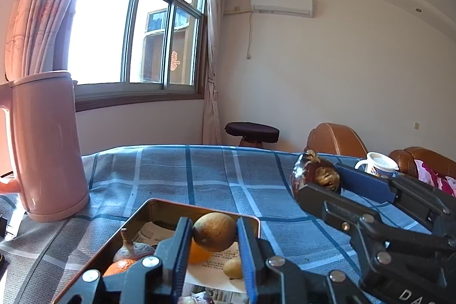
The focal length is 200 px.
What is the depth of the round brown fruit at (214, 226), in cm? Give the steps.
Real size: about 2.4 cm
Endpoints: (214, 212), (214, 252)
Size in the image = 252 - 212 = 40 px
Depth = focal length * real size / size in the image = 200 * 2.4 / 40 = 12.0 cm
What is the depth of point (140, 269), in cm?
7.1
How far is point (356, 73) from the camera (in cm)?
181.3
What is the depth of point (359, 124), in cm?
200.9
